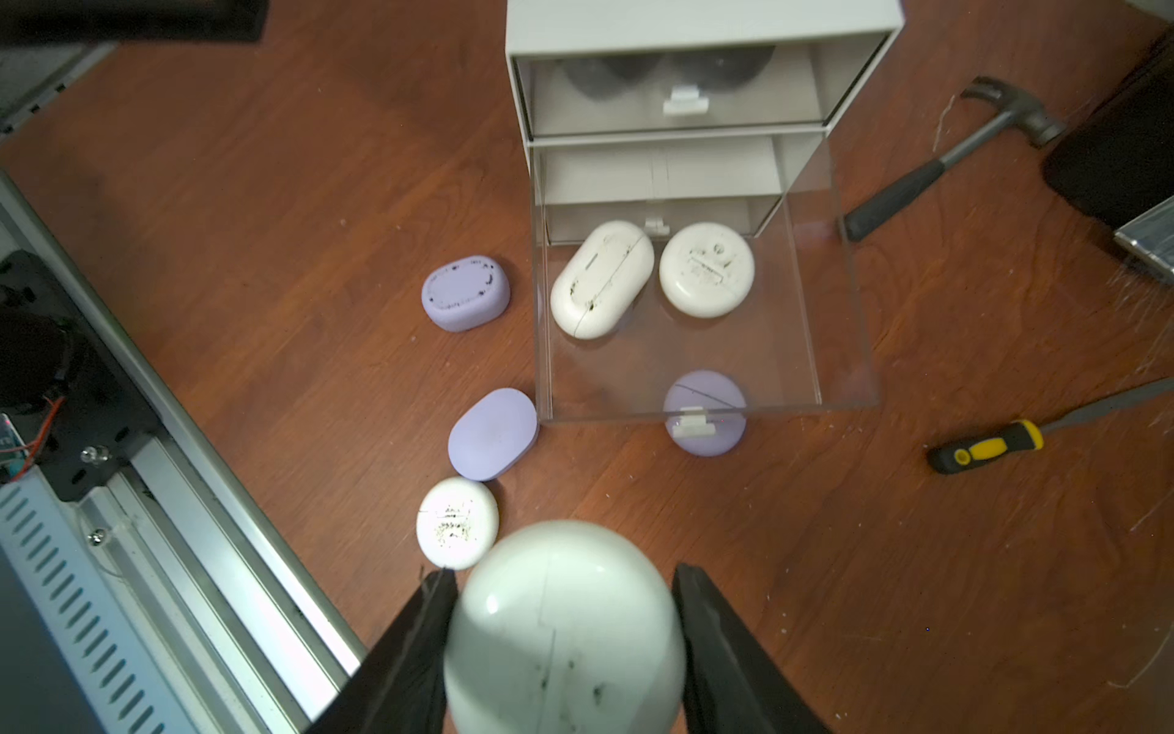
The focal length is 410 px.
direction to move the hammer at pixel x=1021, y=111 to reach the oval white case at pixel x=601, y=281, left or right: left
To reach the yellow-and-black screwdriver at pixel x=963, y=454, the oval white case at pixel x=601, y=281 would have to move horizontally in the image, toward the right.
Sliding the hammer at pixel x=1021, y=111 over to the yellow-and-black screwdriver at pixel x=963, y=454 would move it in the image in this vertical direction: down.
